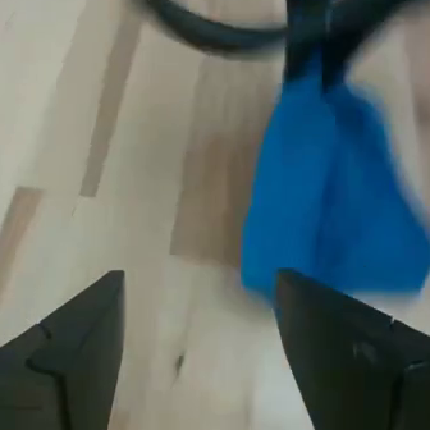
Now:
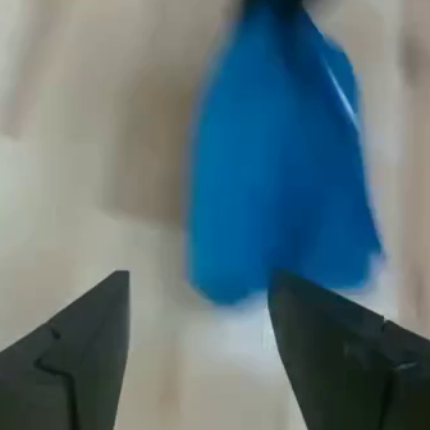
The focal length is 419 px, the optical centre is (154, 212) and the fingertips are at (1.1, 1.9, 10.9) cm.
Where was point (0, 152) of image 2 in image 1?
[85, 211]
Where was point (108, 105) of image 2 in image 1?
[170, 167]
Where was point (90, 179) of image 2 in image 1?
[159, 228]
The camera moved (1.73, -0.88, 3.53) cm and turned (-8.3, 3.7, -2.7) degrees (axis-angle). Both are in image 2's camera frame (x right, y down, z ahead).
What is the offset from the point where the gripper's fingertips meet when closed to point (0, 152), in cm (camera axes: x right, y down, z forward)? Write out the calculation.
Same point in image 1: (85, 211)
Lens distortion: small
With the camera's turn undone = (85, 211) rotated by (8.3, -3.7, 2.7) degrees = (57, 145)
Shift in x = 57 - 0 = 57 px
Pixels from centre = 57 - 154 = -97 px
Depth = (focal length * move right - pixels from centre * move ahead) / shift = (419 * 1.73 - (-97) * 3.53) / 57 = (724.87 - (-342.41)) / 57 = 1067.28 / 57 = 18.7 cm
Right of the camera = (x - centre x) * depth / focal length = (0 - 154) * 18.7 / 419 = -6.9 cm
Down from the camera = (y - centre y) * depth / focal length = (152 - 212) * 18.7 / 419 = -2.7 cm
From the fingertips = (right, down, depth) - fingertips = (-6.9, -2.7, 18.7) - (1.1, 1.9, 10.9) = (-8.0, -4.6, 7.8) cm
Between the fingers? no
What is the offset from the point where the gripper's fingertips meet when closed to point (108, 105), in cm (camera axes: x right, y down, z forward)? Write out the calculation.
Same point in image 1: (170, 167)
Lens distortion: small
With the camera's turn undone = (170, 167) rotated by (8.3, -3.7, 2.7) degrees = (147, 104)
Shift in x = 147 - 108 = 39 px
Pixels from centre = 147 - 154 = -7 px
Depth = (focal length * move right - pixels from centre * move ahead) / shift = (419 * 1.73 - (-7) * 3.53) / 39 = (724.87 - (-24.71)) / 39 = 749.58 / 39 = 19.2 cm
Right of the camera = (x - centre x) * depth / focal length = (108 - 154) * 19.2 / 419 = -2.1 cm
Down from the camera = (y - centre y) * depth / focal length = (105 - 212) * 19.2 / 419 = -4.9 cm
From the fingertips = (right, down, depth) - fingertips = (-2.1, -4.9, 19.2) - (1.1, 1.9, 10.9) = (-3.2, -6.8, 8.3) cm
Between the fingers? no
